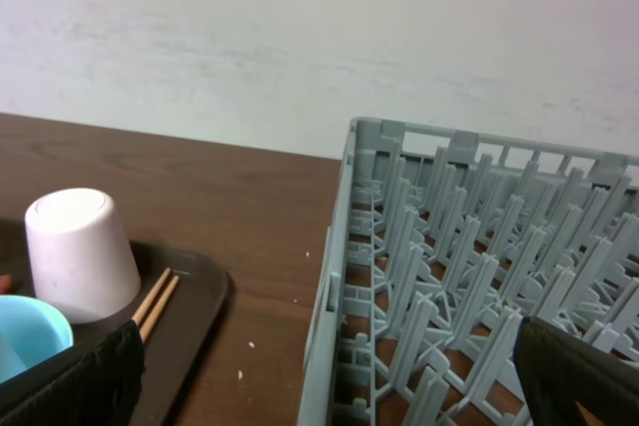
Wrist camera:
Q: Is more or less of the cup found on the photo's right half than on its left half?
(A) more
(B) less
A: B
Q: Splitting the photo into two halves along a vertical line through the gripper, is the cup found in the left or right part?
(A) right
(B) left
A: B
